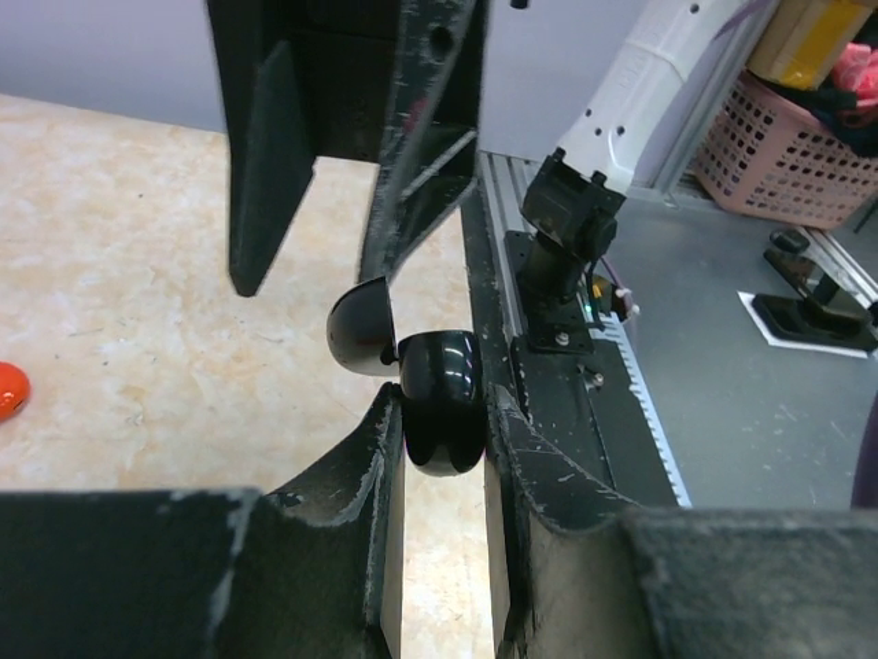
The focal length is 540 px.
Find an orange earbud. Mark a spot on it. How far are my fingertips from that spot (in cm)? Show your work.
Where the fingertips would meet: pixel (449, 399), depth ≈ 14.9 cm
Orange earbud: pixel (14, 380), depth ≈ 36.9 cm
Forward = object depth − fingertip depth = 36.9 − 14.9 = 22.0 cm
Right of the fingertips ≈ -30.2 cm
Down from the fingertips ≈ 1.6 cm
Straight-line distance = √(forward² + right² + down²) = √(22.0² + (-30.2)² + 1.6²) = 37.4 cm
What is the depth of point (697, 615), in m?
0.031
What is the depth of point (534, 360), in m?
0.518
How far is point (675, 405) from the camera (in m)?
0.516
